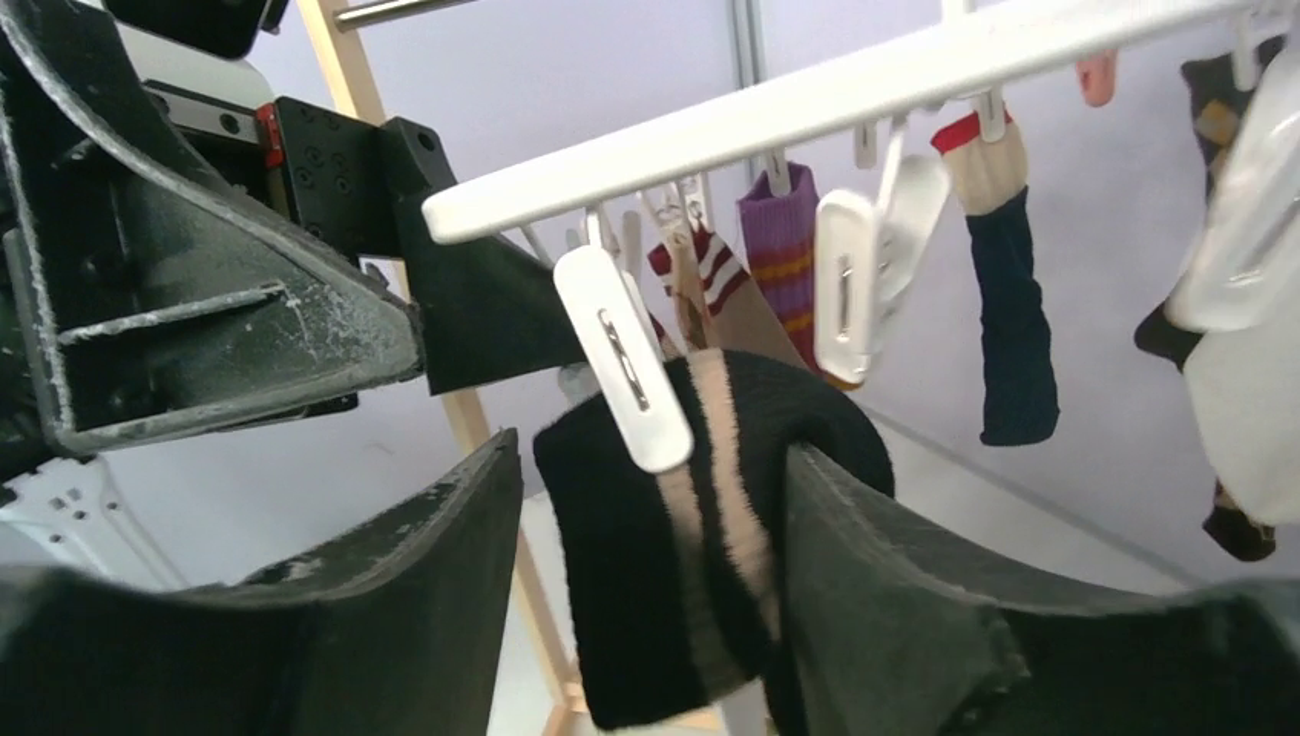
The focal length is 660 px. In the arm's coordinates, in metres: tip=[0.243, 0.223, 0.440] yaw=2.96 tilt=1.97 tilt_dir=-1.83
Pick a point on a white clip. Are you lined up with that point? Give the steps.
White clip: at (621, 361)
Where the gripper would land if lowered vertically: (648, 443)
Error right in the image ≈ -0.002 m
Error up in the image ≈ -0.002 m
Image right, in the arm's axes = (cos(yaw), sin(yaw)) = (cos(2.96), sin(2.96)) = (-0.984, 0.181)
Image up, in the arm's axes = (-sin(yaw), cos(yaw)) = (-0.181, -0.984)
Move = error right × image right + error up × image up = -0.002 × (-0.984, 0.181) + (-0.002) × (-0.181, -0.984) = (0.002, 0.002) m
Target = tip + move = (0.243, 0.223) + (0.002, 0.002) = (0.245, 0.225) m
Distance to move = √(0.002² + 0.002²) = 0.003 m
Lined up (within 0.02 m)? 0.003 < 0.02, so yes
